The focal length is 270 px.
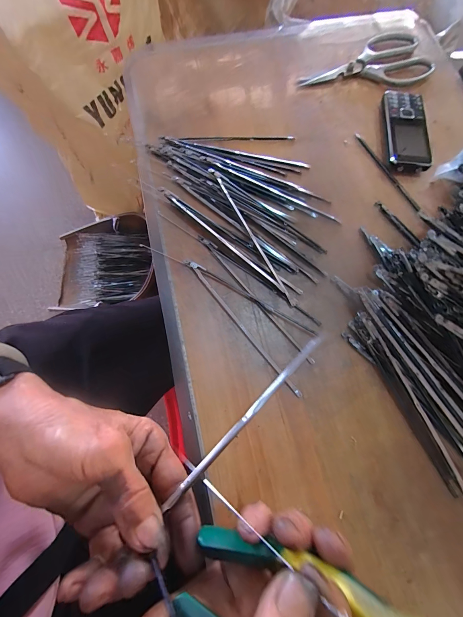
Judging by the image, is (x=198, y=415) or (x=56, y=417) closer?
(x=56, y=417)

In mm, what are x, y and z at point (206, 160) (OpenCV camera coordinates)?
(-31, -184, 338)

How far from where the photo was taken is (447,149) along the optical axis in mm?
378

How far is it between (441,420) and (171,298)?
0.296 m

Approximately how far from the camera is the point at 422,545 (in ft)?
0.788

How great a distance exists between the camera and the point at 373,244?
31.8 cm

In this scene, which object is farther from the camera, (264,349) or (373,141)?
(373,141)

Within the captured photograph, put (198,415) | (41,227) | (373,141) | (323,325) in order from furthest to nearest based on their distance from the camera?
1. (41,227)
2. (373,141)
3. (323,325)
4. (198,415)

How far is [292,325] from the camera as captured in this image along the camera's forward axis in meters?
0.297

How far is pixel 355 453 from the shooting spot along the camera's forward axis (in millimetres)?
260

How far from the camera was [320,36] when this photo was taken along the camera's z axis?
42.0cm

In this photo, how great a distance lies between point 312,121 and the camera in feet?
1.214

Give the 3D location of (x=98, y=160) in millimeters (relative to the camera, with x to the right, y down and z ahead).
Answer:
(-367, -408, 753)

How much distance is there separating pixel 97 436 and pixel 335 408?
0.218 m

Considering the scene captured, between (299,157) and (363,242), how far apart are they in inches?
5.56

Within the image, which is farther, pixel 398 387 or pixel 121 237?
pixel 121 237

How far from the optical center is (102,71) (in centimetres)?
56.5

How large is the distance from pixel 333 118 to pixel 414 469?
0.430m

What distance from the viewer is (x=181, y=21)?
67.8 centimetres

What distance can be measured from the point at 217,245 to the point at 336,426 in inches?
9.07

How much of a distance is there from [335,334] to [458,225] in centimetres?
15.1

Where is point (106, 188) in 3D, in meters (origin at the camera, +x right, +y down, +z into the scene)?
(-0.406, -0.389, 0.883)

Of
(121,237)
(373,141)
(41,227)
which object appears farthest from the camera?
(41,227)
